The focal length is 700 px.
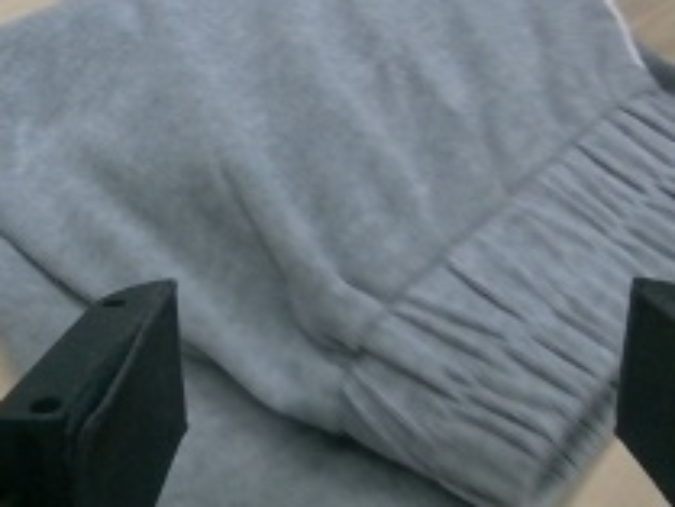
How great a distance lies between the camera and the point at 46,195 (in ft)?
0.582

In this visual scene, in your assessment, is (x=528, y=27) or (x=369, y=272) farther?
(x=528, y=27)

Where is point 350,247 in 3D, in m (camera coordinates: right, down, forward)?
(0.003, -0.001, 0.155)

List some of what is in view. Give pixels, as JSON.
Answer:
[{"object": "gathered elastic band", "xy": [537, 324]}]

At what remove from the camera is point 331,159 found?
167mm

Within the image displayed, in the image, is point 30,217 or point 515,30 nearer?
point 30,217

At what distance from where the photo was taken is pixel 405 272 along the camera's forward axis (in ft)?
0.497

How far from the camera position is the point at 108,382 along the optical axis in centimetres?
7.5

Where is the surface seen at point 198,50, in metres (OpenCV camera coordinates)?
(-0.037, -0.054, 0.190)

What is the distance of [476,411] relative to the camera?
13.5 centimetres

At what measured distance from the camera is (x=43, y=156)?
0.185 m

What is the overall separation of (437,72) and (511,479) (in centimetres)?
10.9

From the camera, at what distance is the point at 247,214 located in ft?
0.529

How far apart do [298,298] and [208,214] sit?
1.24 inches

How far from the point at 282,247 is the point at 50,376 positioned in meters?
0.085

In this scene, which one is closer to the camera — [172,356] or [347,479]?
[172,356]

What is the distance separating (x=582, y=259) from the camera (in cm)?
15.7

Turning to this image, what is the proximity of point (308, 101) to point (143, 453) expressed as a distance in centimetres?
11.4
